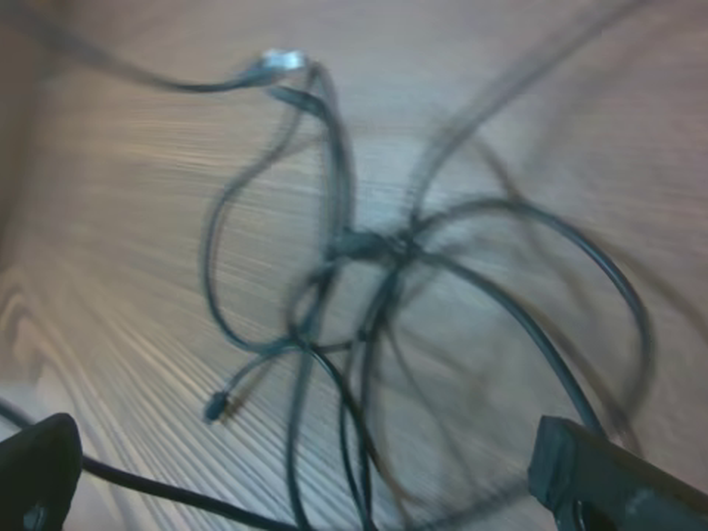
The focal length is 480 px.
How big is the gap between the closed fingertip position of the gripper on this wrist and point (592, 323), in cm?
11.1

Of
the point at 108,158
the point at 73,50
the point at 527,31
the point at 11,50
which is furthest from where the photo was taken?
the point at 11,50

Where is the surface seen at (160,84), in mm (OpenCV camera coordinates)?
(-174, -162, 413)

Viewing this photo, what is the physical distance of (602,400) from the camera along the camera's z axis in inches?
6.21

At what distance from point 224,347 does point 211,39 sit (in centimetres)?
24.3

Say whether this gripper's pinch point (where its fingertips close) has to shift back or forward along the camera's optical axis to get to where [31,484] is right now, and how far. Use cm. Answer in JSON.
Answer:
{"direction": "back", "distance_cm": 2.1}

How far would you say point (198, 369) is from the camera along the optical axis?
30.3cm

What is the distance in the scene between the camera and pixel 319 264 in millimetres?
248

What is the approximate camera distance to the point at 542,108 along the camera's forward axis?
18.6 centimetres

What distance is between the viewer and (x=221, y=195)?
0.317 metres

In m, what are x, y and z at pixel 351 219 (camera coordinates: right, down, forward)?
(-0.002, -0.023, 0.238)

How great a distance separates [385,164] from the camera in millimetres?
231

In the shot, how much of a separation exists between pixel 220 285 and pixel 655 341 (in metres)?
0.232

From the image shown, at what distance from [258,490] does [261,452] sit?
0.020 m

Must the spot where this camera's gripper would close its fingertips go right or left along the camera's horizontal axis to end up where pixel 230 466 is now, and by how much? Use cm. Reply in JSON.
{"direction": "left", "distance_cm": 6.2}

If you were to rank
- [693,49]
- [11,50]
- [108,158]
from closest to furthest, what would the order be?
[693,49], [108,158], [11,50]

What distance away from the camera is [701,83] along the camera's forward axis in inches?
6.12

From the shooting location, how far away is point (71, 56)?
0.612 m

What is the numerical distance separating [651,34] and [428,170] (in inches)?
3.50

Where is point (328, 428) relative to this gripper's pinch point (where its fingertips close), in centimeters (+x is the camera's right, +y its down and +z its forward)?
(-0.4, 4.3, 13.2)

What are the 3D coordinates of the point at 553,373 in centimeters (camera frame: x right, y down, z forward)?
(6.7, 3.7, 16.8)

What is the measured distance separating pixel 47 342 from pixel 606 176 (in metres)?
0.550

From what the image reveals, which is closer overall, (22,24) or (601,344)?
(601,344)

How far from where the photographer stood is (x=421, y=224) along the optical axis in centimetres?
21.2

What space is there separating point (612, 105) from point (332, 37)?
16.1 cm

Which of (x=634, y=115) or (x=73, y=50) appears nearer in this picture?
(x=634, y=115)

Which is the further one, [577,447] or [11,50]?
[11,50]
